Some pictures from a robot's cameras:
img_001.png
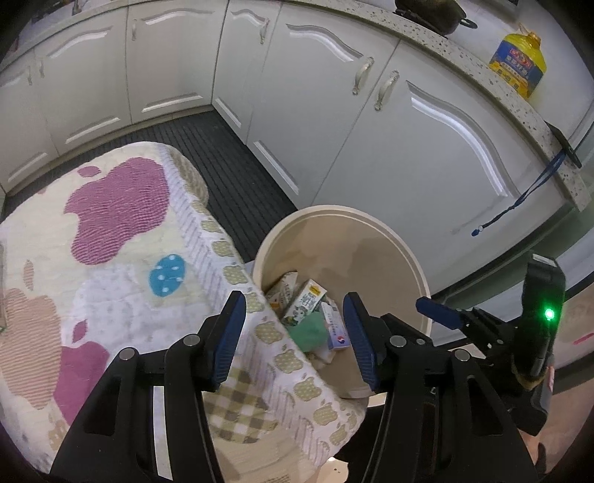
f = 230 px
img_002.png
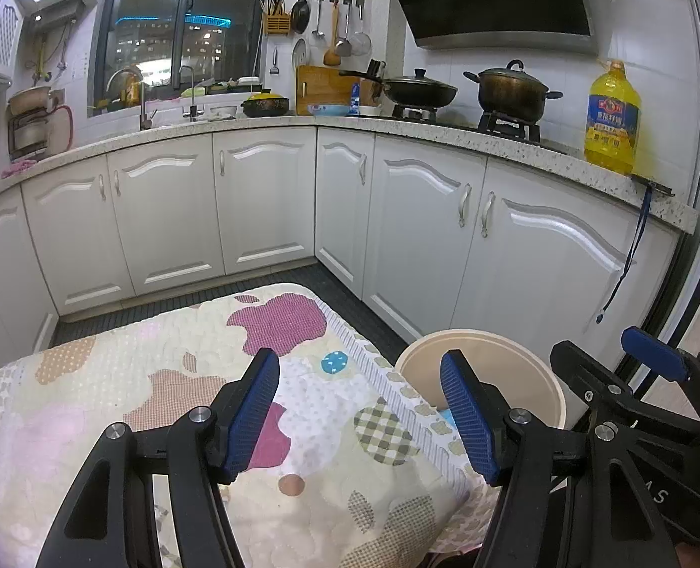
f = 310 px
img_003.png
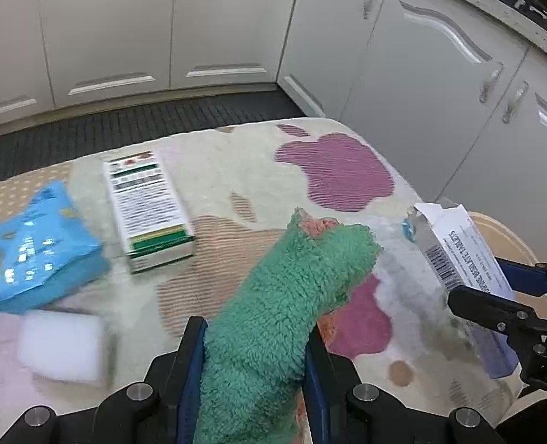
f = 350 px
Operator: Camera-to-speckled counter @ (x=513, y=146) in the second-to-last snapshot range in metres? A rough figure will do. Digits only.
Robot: 0.50
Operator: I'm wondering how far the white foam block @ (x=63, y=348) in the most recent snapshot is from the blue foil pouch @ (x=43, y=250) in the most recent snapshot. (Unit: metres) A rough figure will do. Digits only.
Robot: 0.06
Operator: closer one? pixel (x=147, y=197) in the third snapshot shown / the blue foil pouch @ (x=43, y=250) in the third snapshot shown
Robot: blue foil pouch @ (x=43, y=250) in the third snapshot shown
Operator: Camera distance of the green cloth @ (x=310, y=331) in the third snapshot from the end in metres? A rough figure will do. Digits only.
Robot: 0.41
